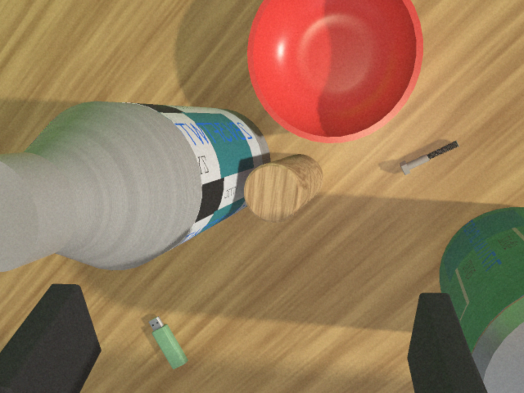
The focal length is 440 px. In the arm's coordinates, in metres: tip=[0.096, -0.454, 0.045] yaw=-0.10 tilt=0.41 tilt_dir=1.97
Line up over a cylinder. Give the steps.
Cylinder: at (282, 187)
Spot straight below the gripper: (331, 215)
Error right in the picture ≈ -0.013 m
Error up in the picture ≈ 0.024 m
Picture right, in the arm's axes = (cos(yaw), sin(yaw)) = (cos(-0.10), sin(-0.10)) = (0.995, -0.100)
Picture up, in the arm's axes = (-sin(yaw), cos(yaw)) = (0.100, 0.995)
Move = error right × picture right + error up × picture up = -0.013 × (0.995, -0.100) + 0.024 × (0.100, 0.995) = (-0.011, 0.025) m
New position = tip + move = (0.096, -0.454) + (-0.011, 0.025) = (0.085, -0.429) m
Distance to move = √((-0.011)² + 0.025²) = 0.027 m
Lined up before moving (within 0.02 m)? 0.027 ≥ 0.02, so no
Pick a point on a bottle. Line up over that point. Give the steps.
Bottle: at (108, 185)
Spot straight below the gripper: (331, 215)
Error right in the picture ≈ -0.048 m
Error up in the picture ≈ 0.032 m
Picture right, in the arm's axes = (cos(yaw), sin(yaw)) = (cos(-0.10), sin(-0.10)) = (0.995, -0.100)
Picture up, in the arm's axes = (-sin(yaw), cos(yaw)) = (0.100, 0.995)
Move = error right × picture right + error up × picture up = -0.048 × (0.995, -0.100) + 0.032 × (0.100, 0.995) = (-0.045, 0.037) m
New position = tip + move = (0.096, -0.454) + (-0.045, 0.037) = (0.051, -0.417) m
Distance to move = √((-0.045)² + 0.037²) = 0.058 m
Lined up before moving (within 0.02 m)? 0.058 ≥ 0.02, so no
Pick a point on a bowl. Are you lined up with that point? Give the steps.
Bowl: at (334, 64)
Spot straight below the gripper: (331, 215)
Error right in the picture ≈ -0.001 m
Error up in the picture ≈ 0.081 m
Picture right, in the arm's axes = (cos(yaw), sin(yaw)) = (cos(-0.10), sin(-0.10)) = (0.995, -0.100)
Picture up, in the arm's axes = (-sin(yaw), cos(yaw)) = (0.100, 0.995)
Move = error right × picture right + error up × picture up = -0.001 × (0.995, -0.100) + 0.081 × (0.100, 0.995) = (0.007, 0.081) m
New position = tip + move = (0.096, -0.454) + (0.007, 0.081) = (0.103, -0.373) m
Distance to move = √(0.007² + 0.081²) = 0.081 m
Lined up (within 0.02 m)? 0.081 ≥ 0.02, so no
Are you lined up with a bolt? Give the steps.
Bolt: at (426, 157)
Spot straight below the gripper: (331, 215)
Error right in the picture ≈ 0.048 m
Error up in the picture ≈ 0.035 m
Picture right, in the arm's axes = (cos(yaw), sin(yaw)) = (cos(-0.10), sin(-0.10)) = (0.995, -0.100)
Picture up, in the arm's axes = (-sin(yaw), cos(yaw)) = (0.100, 0.995)
Move = error right × picture right + error up × picture up = 0.048 × (0.995, -0.100) + 0.035 × (0.100, 0.995) = (0.051, 0.030) m
New position = tip + move = (0.096, -0.454) + (0.051, 0.030) = (0.147, -0.424) m
Distance to move = √(0.051² + 0.030²) = 0.059 m
Lined up (within 0.02 m)? 0.059 ≥ 0.02, so no
